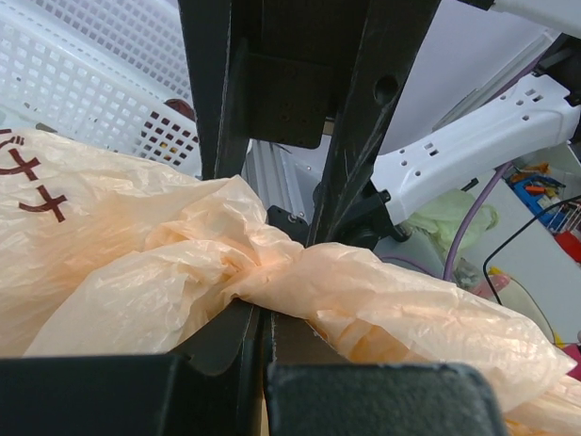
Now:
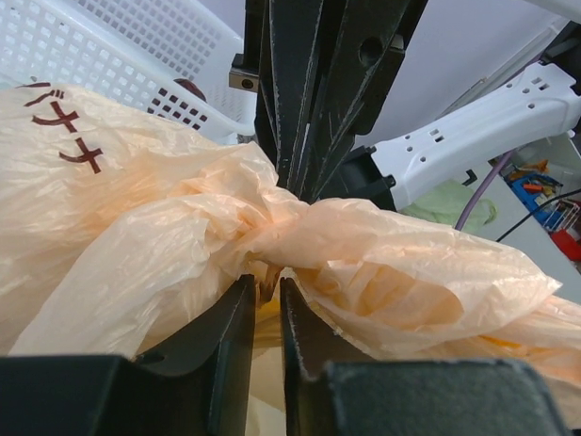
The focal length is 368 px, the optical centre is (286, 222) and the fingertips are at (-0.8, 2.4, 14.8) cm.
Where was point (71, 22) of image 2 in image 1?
[60, 51]
